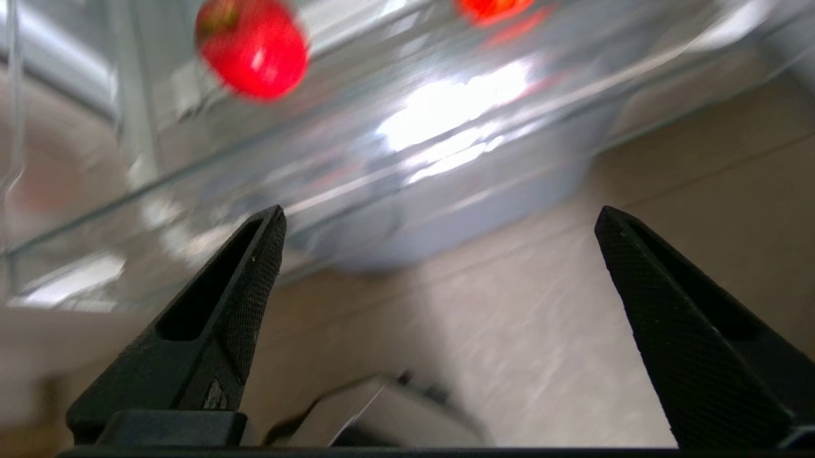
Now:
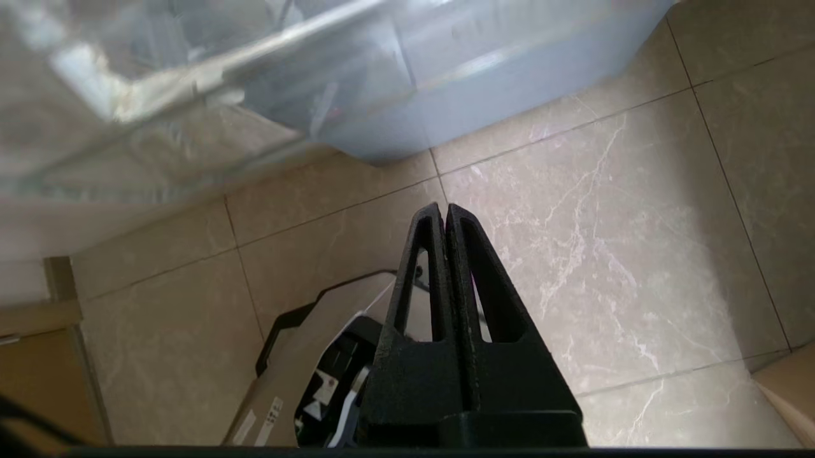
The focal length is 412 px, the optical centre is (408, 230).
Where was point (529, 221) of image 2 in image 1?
[508, 326]
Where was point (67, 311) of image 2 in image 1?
[48, 433]
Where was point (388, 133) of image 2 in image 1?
[376, 251]
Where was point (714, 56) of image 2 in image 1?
[649, 179]
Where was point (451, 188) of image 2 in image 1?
[437, 296]
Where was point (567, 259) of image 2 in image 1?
[546, 362]
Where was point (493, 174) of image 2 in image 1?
[474, 283]
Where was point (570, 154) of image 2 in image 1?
[539, 264]
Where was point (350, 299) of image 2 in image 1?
[341, 407]
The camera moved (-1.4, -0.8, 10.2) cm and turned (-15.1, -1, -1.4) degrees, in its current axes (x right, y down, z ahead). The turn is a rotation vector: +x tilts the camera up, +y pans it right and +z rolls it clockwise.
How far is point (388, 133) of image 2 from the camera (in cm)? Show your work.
In image 1: (376, 251)
Lens distortion: small
With the camera's turn undone = (376, 251) rotated by (15.1, 1, 1.4) degrees = (383, 140)
Shift in y = 140 - 133 = 7 px, too small to triangulate
Estimated depth ~ 81.1 cm
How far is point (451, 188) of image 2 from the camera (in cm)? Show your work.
In image 1: (437, 296)
Lens distortion: small
With the camera's turn undone = (437, 296) rotated by (15.1, 1, 1.4) degrees = (444, 188)
Shift in x = 444 - 451 = -7 px, too small to triangulate
Estimated depth ~ 104.6 cm
